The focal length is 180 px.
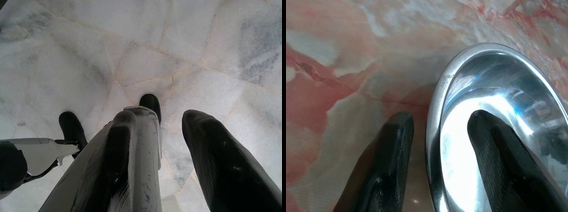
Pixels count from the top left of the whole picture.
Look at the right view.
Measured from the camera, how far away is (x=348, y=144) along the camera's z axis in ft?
0.375

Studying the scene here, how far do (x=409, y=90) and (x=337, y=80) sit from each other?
56mm

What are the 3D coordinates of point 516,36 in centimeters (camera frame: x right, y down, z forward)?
(14.9, -11.9, 29.6)

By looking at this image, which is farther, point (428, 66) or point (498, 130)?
point (428, 66)

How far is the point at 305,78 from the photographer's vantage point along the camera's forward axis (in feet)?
0.376

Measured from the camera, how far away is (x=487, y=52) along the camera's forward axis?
135 mm

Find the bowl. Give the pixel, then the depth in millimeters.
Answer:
(497, 88), 179 millimeters

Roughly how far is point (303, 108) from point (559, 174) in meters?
0.214

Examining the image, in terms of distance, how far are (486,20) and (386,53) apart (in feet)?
0.595

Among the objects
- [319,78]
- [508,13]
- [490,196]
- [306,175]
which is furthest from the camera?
[508,13]

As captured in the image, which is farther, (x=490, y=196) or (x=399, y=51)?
(x=399, y=51)

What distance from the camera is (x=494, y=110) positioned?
0.597 feet

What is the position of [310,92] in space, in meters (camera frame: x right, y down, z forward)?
(-0.075, -0.010, 0.114)

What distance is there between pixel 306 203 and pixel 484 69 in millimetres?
154

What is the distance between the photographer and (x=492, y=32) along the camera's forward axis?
259mm

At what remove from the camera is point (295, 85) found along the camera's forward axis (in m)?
0.111

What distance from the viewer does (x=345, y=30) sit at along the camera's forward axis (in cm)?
13.9

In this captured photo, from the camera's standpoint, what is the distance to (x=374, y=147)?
0.067 metres
